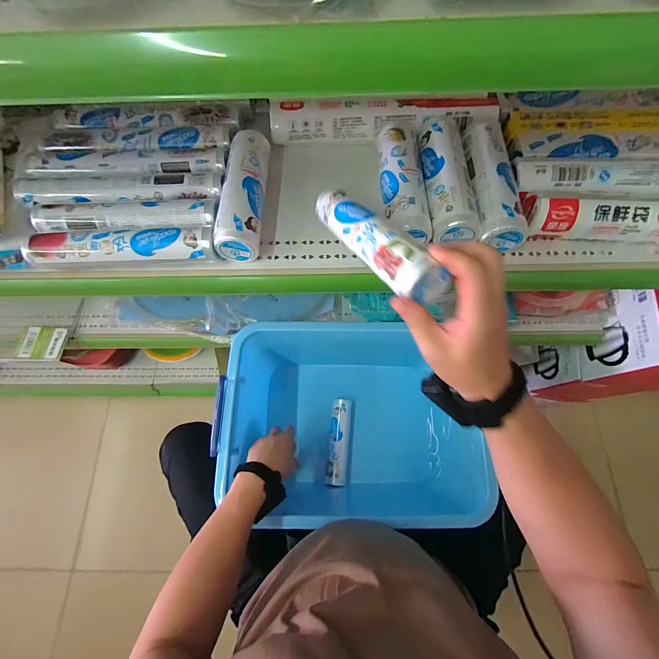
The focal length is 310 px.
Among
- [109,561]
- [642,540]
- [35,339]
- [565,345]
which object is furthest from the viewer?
[109,561]

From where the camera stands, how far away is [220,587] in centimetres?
38.9

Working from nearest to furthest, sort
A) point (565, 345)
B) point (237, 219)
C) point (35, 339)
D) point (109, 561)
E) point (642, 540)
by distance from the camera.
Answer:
point (237, 219), point (35, 339), point (565, 345), point (642, 540), point (109, 561)

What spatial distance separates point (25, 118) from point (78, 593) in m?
1.378

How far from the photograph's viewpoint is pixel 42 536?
129.5 cm

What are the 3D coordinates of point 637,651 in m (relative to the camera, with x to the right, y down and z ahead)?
(0.242, 0.253, 0.244)

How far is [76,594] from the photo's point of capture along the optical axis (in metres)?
1.032

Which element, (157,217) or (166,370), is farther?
(166,370)

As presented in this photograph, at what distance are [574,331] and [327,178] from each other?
64.7 cm

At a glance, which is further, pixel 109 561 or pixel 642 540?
pixel 109 561

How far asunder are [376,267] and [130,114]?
0.492 metres

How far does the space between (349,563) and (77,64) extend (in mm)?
718

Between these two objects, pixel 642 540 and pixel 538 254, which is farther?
pixel 642 540

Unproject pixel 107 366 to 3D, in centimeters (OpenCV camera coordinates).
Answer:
(-73.1, 12.3, 102.0)

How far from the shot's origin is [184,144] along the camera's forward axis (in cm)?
47.9

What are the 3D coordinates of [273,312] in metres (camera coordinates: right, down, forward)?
(-0.130, -0.039, 0.723)

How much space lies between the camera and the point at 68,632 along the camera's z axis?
99.4 cm

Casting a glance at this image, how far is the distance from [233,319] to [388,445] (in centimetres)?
50.7

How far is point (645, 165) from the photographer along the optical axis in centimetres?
41.5

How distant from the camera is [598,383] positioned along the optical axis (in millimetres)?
703

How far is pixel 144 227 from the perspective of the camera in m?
0.431

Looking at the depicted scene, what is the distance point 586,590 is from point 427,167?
50.3 cm

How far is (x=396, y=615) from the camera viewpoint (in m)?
0.289
